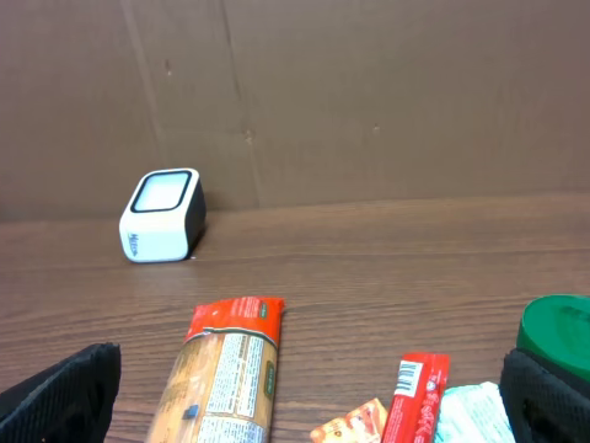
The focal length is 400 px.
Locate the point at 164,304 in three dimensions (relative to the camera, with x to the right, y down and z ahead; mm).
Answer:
(-144, 92, 449)

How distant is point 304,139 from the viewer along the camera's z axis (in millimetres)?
605

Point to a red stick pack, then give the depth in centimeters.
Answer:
(414, 394), 25.5 centimeters

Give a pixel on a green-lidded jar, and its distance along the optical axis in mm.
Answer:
[585, 339], 216 mm

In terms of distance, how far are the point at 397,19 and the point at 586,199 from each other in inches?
14.33

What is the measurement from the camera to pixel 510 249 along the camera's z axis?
0.454 m

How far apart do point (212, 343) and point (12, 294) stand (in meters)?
0.342

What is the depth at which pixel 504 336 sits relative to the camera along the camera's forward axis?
1.097 ft

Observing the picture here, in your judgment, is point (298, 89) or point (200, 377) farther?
point (298, 89)

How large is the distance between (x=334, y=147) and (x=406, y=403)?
1.377 feet

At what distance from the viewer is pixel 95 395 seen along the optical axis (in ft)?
0.288

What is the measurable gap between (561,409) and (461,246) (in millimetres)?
432

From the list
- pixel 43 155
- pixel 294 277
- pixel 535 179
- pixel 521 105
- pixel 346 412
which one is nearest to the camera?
pixel 346 412

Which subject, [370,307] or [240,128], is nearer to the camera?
[370,307]

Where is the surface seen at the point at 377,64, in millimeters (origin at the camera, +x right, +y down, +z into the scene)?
(115, -216, 543)

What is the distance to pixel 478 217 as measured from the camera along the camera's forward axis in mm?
533

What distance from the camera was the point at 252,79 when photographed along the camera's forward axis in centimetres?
57.9

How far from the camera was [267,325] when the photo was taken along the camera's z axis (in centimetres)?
35.1

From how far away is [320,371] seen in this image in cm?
33.1
